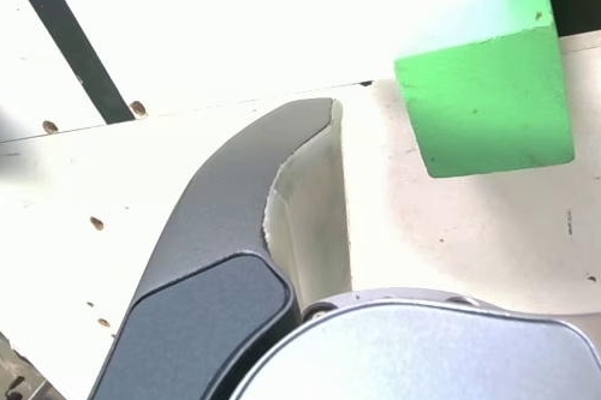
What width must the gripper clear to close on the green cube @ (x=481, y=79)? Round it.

4 centimeters

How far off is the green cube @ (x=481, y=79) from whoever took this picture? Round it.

12 centimeters

